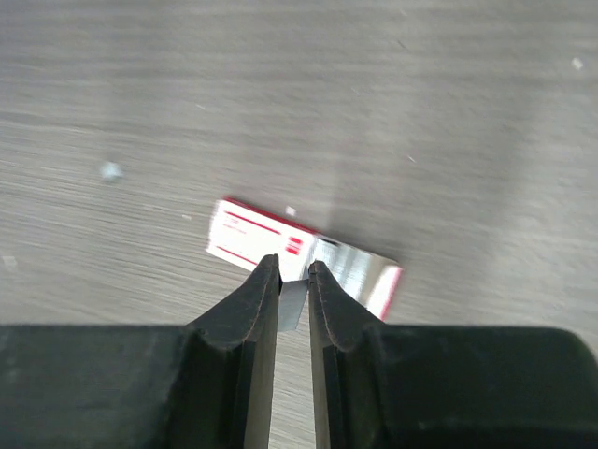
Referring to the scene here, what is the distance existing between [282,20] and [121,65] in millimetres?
129

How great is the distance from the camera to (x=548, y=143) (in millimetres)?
190

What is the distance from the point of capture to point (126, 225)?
0.28 m

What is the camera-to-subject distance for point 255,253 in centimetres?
23.6

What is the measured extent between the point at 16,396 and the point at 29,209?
355mm

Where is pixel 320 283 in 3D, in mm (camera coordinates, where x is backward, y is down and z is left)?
(-112, 18, -6)

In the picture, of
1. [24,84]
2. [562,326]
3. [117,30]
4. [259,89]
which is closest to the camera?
[562,326]

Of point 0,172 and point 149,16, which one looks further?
point 0,172

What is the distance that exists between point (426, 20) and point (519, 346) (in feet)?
0.71

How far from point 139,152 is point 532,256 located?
0.27m

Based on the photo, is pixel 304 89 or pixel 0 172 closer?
pixel 304 89

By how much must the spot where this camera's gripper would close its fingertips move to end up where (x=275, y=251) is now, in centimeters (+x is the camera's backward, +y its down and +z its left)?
(-8.2, -0.1, 1.3)

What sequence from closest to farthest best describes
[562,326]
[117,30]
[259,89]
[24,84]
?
[562,326] → [259,89] → [117,30] → [24,84]

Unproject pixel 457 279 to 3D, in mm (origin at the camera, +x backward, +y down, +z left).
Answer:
(-212, 32, -91)

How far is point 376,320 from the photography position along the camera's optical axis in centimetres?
8.7

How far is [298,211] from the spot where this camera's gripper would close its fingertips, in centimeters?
9.1

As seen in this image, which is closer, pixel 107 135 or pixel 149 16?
pixel 149 16

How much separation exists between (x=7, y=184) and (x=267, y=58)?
26.3 centimetres

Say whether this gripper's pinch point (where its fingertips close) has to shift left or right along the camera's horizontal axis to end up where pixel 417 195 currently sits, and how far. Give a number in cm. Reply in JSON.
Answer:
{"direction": "right", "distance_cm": 7.1}

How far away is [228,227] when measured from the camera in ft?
0.79

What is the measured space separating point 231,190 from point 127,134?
9.6cm

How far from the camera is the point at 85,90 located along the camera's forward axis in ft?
0.92

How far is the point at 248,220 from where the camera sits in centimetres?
23.6

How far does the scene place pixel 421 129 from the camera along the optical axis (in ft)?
0.69

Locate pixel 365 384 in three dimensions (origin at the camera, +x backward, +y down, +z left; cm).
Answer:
(-4.3, 1.9, -0.8)

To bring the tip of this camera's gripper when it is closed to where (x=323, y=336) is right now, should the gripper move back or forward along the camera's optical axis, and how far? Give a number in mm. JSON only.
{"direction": "back", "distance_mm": 76}

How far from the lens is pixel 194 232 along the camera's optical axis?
0.26 metres
